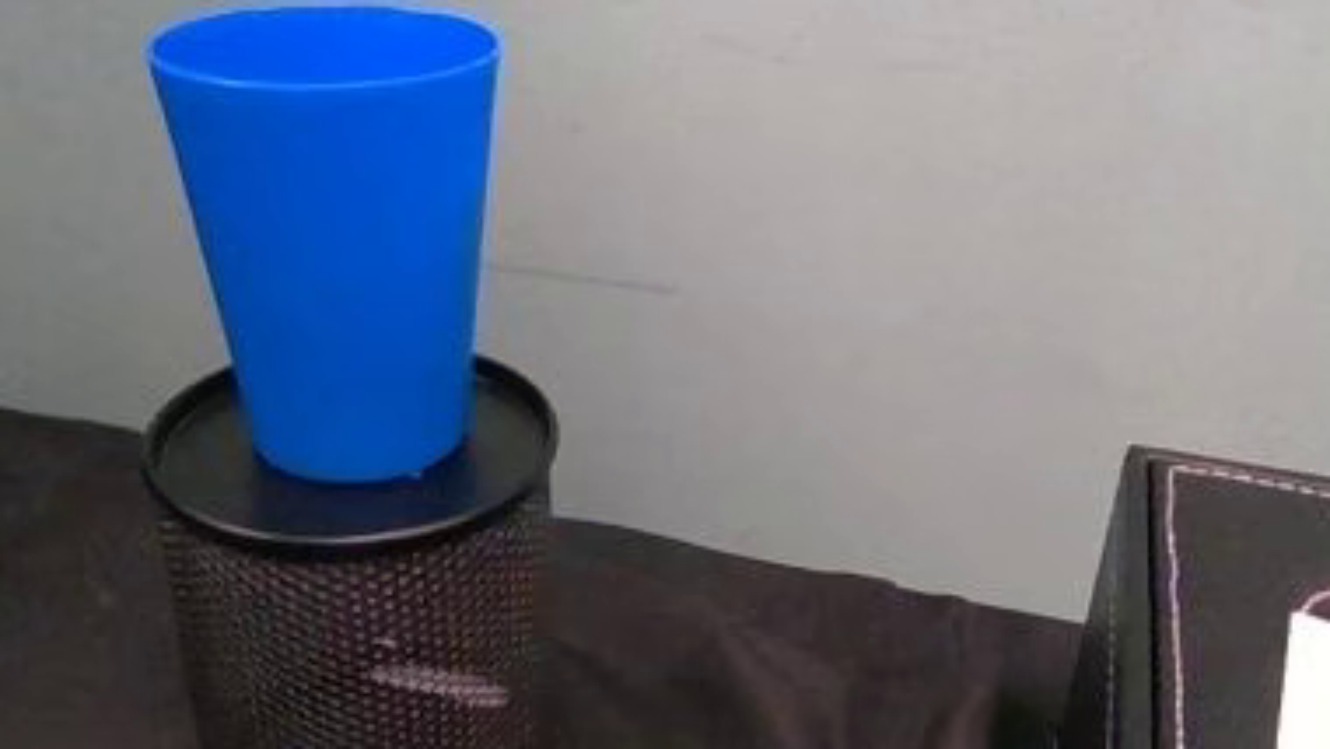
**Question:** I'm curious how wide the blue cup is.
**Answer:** around 0.051 metres

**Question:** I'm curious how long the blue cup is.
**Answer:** around 0.095 metres

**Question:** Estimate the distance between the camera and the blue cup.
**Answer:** around 0.228 metres

